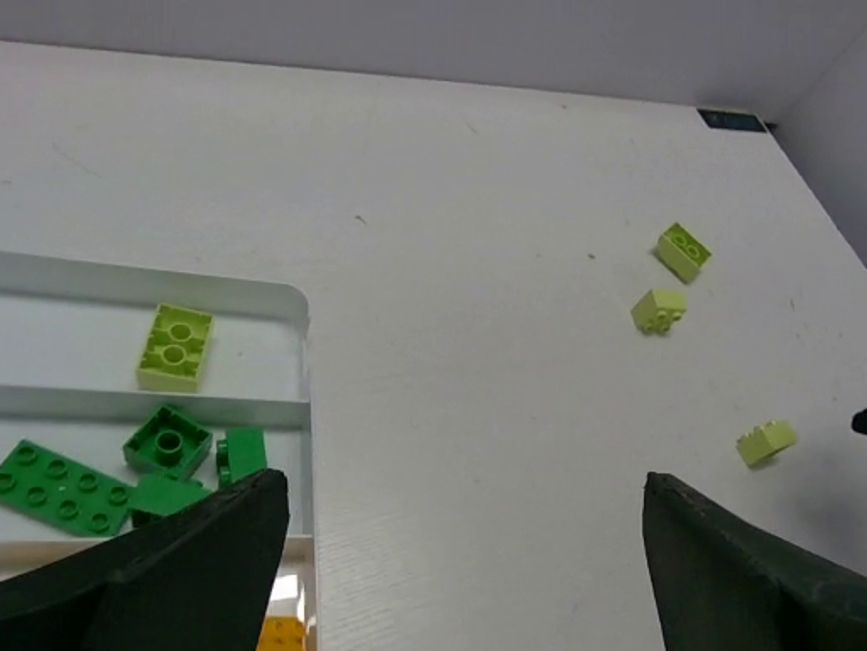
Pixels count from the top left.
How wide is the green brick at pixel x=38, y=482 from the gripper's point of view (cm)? 3.3cm
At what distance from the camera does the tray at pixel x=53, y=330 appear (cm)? 37.7cm
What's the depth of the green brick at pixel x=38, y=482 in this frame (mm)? 328mm
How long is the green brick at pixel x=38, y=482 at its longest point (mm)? 66mm
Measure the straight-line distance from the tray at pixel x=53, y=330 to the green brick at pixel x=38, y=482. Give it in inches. 3.9in
